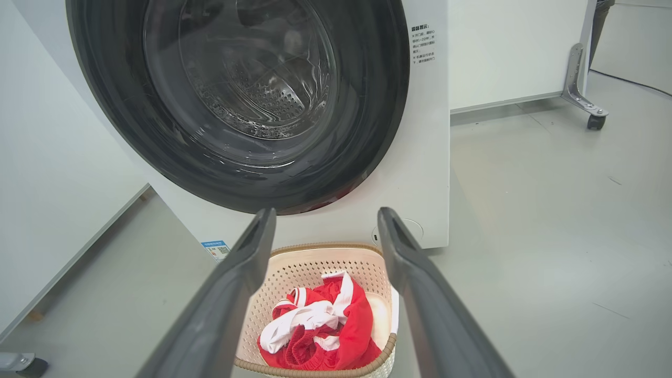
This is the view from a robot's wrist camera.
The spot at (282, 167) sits 48.7 cm from the camera.
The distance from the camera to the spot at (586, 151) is 76.7 cm.
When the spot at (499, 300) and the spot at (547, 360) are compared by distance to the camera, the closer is the spot at (547, 360).
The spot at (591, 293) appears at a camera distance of 45.8 cm.
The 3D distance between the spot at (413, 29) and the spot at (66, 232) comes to 132.7 cm.
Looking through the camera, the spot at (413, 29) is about 34.4 cm away.
